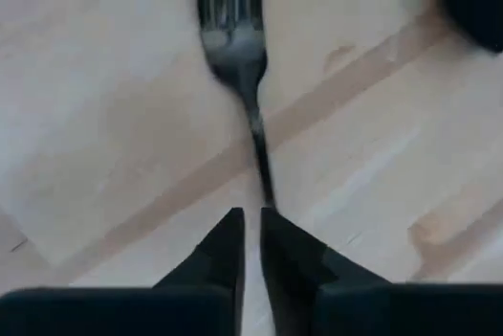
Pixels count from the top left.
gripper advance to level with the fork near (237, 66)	37 millimetres
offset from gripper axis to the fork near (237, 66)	left 4 millimetres and up 52 millimetres
